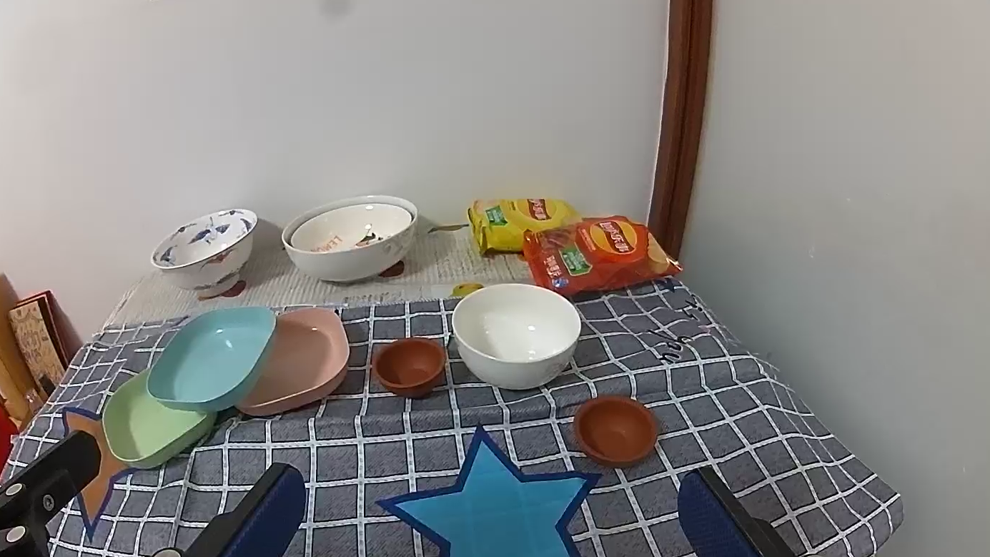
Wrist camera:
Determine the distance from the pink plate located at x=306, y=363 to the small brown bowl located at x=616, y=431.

32.3 centimeters

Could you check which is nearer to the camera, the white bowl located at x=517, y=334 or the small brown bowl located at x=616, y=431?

the small brown bowl

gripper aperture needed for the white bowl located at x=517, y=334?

11.8 centimeters

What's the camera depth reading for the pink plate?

44.6 centimeters

